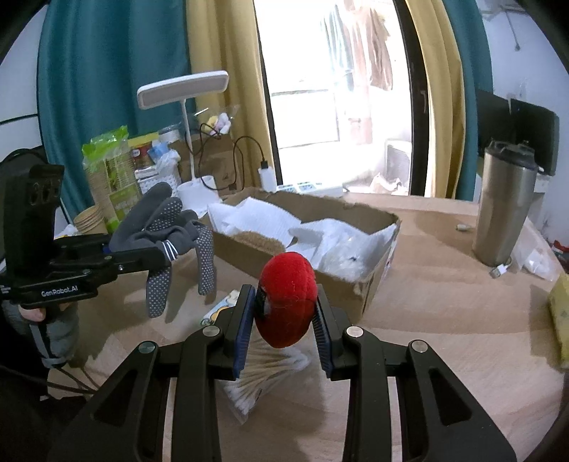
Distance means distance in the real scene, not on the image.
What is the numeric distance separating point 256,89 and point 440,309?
0.634 m

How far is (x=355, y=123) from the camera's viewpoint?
6.988ft

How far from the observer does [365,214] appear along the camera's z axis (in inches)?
10.46

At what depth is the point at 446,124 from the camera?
617mm

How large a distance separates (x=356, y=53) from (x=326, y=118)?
0.971 meters

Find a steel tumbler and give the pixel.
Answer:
(504, 206)

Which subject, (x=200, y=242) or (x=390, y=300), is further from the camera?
(x=390, y=300)

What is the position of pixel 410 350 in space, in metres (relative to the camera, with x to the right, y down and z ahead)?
(0.048, 0.044, 0.062)

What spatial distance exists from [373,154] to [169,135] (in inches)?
91.11

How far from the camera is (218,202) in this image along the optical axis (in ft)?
1.672

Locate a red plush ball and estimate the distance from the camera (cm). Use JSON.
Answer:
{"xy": [286, 298], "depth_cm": 9.7}

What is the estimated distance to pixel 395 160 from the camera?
2.104 metres

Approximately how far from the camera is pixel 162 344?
0.669 ft

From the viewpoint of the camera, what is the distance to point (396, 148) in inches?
80.50

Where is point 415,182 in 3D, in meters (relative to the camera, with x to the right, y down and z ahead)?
(0.780, -0.287, 1.077)

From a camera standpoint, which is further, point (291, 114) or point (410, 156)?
point (291, 114)

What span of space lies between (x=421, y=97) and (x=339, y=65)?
679 millimetres

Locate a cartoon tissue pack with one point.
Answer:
[222, 307]

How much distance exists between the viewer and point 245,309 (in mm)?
97

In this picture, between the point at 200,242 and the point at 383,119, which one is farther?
the point at 383,119
